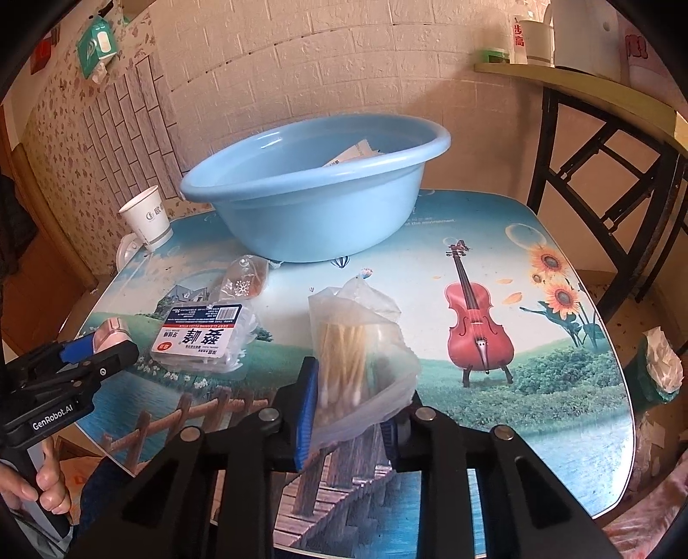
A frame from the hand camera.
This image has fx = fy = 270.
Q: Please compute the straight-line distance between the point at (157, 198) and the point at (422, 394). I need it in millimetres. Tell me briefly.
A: My estimate is 410 millimetres.
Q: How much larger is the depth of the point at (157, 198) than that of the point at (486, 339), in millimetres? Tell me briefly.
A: Something like 143 millimetres.
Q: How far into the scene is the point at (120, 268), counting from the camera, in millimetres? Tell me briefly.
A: The depth is 747 millimetres.
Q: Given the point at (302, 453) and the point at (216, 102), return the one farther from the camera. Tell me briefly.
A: The point at (216, 102).
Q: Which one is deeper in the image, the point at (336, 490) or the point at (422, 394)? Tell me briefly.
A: My answer is the point at (422, 394).
